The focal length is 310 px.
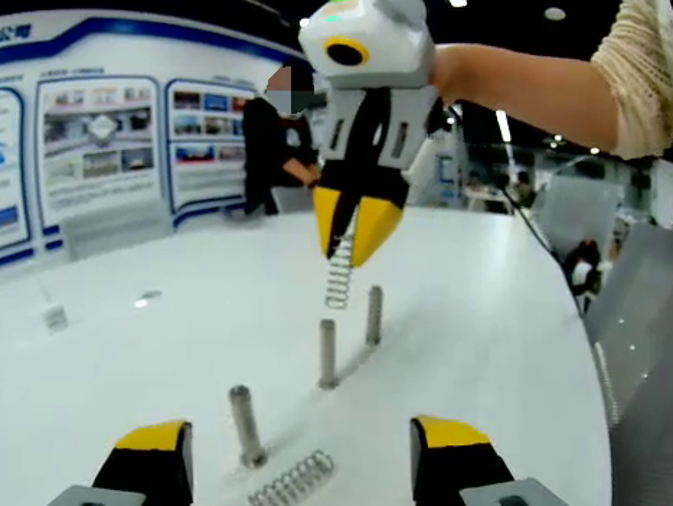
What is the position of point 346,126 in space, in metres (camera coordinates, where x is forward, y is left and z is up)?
(0.208, -0.009, 0.091)

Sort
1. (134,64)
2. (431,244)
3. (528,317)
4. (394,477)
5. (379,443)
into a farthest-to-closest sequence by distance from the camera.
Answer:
(134,64) > (431,244) > (528,317) > (379,443) > (394,477)

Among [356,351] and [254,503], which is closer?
[254,503]

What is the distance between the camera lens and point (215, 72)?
7.114ft

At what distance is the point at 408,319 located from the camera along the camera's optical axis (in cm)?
35.3

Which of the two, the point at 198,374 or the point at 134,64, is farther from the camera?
the point at 134,64

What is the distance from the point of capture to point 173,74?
1.86 meters

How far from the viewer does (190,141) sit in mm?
2114

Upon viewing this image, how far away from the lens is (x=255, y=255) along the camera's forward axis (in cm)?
66.0

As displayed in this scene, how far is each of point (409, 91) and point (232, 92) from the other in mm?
2710

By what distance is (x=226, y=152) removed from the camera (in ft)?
7.91

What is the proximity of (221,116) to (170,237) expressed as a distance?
1758 millimetres

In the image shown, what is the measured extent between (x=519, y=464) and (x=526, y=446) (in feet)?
0.06

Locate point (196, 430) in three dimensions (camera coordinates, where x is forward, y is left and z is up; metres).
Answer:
(0.172, 0.095, -0.124)

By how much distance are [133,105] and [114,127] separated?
0.22m

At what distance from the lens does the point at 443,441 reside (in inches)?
3.30

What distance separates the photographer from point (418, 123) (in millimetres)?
180

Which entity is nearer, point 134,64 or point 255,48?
point 134,64

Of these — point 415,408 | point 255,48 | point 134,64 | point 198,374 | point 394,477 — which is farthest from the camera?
point 255,48

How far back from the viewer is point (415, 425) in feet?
0.34

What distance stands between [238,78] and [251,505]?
9.710 ft

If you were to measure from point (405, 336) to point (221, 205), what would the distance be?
240.9 cm

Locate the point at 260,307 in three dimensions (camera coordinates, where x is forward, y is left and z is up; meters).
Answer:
(0.386, 0.099, -0.071)
